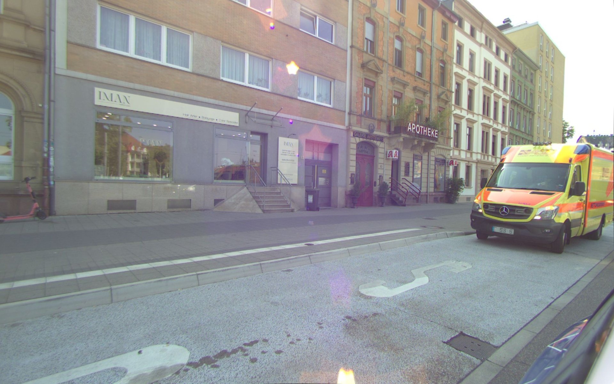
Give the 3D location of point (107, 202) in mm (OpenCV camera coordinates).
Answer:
(-6773, 467, 11004)

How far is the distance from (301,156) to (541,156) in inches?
407

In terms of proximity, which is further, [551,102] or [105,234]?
[551,102]

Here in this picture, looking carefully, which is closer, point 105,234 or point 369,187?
point 105,234

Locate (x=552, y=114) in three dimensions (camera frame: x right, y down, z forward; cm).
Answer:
(3620, -1039, 4607)

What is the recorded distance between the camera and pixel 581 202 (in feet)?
26.0

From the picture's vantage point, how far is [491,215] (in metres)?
7.91

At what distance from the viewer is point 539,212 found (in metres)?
7.19

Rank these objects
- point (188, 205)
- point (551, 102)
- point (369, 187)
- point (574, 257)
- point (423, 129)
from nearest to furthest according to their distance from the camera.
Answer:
1. point (574, 257)
2. point (188, 205)
3. point (369, 187)
4. point (423, 129)
5. point (551, 102)

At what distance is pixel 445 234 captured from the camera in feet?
28.2

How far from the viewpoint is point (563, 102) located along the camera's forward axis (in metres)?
50.1

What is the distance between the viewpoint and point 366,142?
788 inches

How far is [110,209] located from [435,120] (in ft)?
68.2

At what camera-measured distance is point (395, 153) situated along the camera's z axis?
814 inches

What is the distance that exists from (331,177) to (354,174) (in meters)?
1.39

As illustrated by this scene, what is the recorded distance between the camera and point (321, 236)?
24.0 feet

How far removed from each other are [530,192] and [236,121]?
1096 cm

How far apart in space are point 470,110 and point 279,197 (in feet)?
76.0

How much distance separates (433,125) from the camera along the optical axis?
75.4ft

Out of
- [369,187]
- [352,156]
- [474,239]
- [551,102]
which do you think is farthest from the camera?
[551,102]

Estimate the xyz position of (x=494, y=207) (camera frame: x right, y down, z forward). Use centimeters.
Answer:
(476, 45, 788)

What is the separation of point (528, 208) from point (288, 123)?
1102cm
